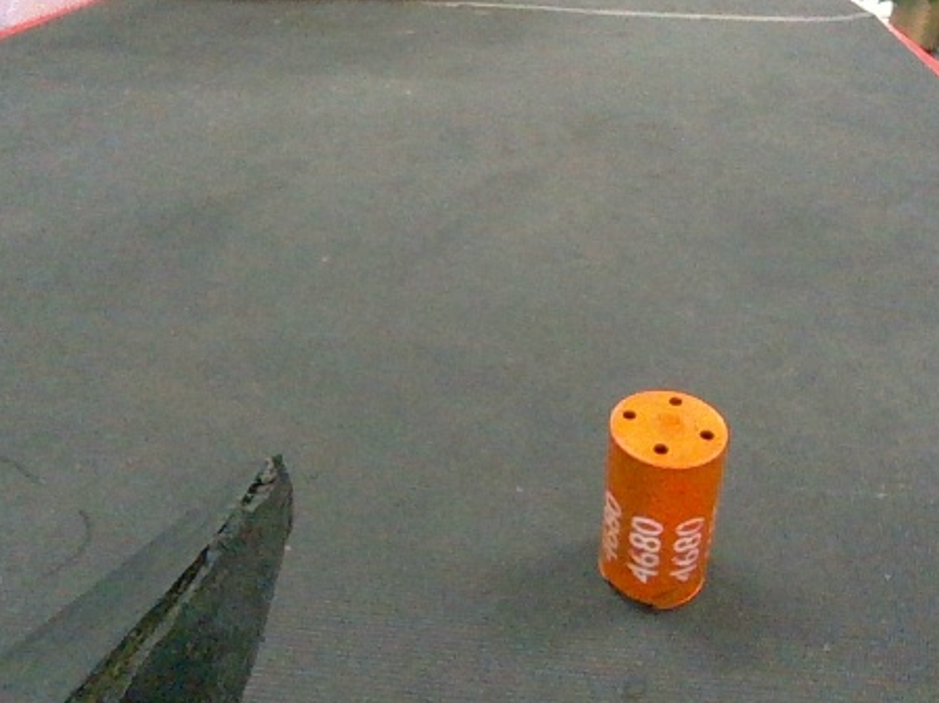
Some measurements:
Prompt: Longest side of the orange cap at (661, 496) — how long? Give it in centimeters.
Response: 8.9 centimeters

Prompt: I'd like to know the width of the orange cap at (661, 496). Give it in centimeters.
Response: 4.2 centimeters

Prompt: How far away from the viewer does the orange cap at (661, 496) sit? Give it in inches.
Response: 12.1 inches

